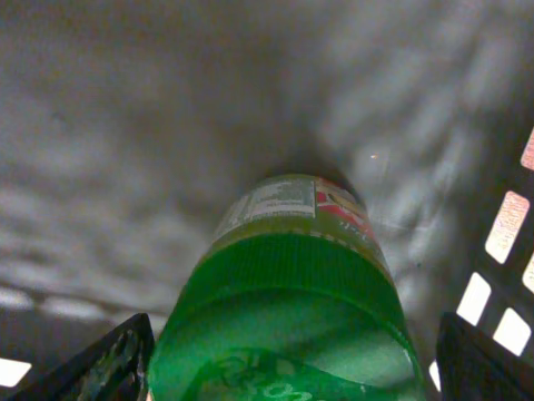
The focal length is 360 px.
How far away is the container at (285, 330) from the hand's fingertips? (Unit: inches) Around 0.8 in, I'd say.
